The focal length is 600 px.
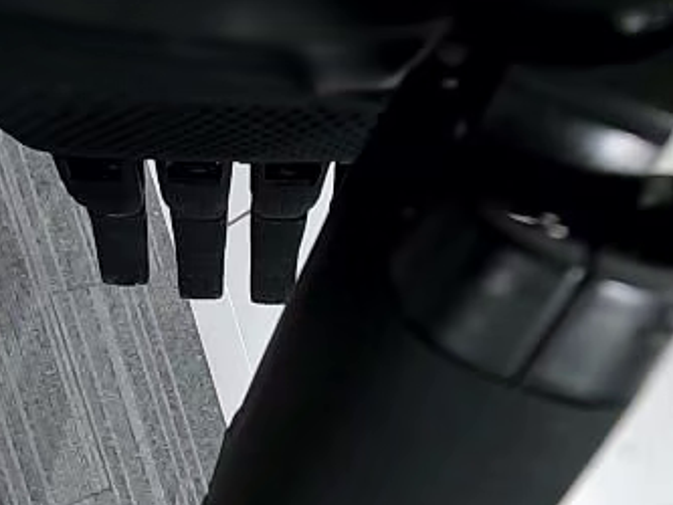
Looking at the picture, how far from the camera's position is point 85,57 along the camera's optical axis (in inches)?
2.20

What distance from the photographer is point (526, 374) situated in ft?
0.14

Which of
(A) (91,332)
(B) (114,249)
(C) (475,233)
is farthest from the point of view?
(A) (91,332)

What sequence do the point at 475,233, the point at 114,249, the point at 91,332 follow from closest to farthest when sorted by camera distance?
the point at 475,233 < the point at 114,249 < the point at 91,332

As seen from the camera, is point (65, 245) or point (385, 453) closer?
point (385, 453)

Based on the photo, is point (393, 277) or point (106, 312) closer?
point (393, 277)

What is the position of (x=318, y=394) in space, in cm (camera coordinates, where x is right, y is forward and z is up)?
(-0.1, 4.4, -1.1)

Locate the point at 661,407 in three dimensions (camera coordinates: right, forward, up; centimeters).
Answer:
(16.4, 32.8, -8.0)

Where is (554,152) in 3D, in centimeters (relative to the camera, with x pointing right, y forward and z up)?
(1.5, 4.7, 0.7)

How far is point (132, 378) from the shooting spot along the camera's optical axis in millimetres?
609

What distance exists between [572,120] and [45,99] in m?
0.05

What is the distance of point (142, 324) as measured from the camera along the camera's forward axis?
634 millimetres

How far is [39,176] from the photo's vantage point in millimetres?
608

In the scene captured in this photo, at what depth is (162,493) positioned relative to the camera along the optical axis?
0.59 m

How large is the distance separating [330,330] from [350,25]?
2.5cm

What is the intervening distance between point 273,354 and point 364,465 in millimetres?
11

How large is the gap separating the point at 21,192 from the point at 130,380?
0.22 m

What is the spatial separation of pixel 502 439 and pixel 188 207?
0.343 feet

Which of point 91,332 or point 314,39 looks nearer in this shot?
point 314,39

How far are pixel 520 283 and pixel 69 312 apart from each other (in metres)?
0.62

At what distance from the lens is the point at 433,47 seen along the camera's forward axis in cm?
5.2

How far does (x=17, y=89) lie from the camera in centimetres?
6.4

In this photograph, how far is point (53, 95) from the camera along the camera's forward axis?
65 millimetres
